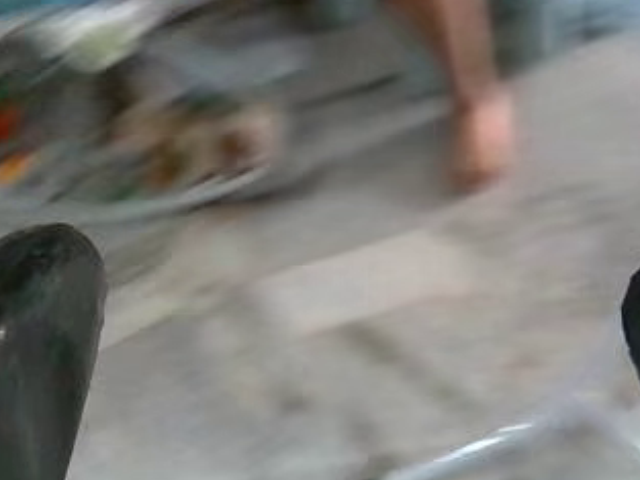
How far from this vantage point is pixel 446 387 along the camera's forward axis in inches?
35.89

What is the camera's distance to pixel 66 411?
91 mm

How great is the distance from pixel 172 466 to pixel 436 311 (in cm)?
34.9

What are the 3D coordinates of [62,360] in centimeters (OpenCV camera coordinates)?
(-2.8, 1.3, 8.8)

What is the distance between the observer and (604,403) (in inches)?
35.43

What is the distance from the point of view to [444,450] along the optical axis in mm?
865

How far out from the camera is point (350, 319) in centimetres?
97.4

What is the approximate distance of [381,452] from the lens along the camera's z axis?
86.4 centimetres

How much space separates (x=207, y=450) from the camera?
869mm

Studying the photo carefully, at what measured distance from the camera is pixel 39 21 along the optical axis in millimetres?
943

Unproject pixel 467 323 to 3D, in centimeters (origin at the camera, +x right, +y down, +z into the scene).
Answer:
(17.0, 9.7, 96.9)

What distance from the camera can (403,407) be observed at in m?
0.897

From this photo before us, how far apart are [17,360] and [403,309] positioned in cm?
92.4

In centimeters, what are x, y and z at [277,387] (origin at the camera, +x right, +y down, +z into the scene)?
(-4.8, 16.2, 91.3)
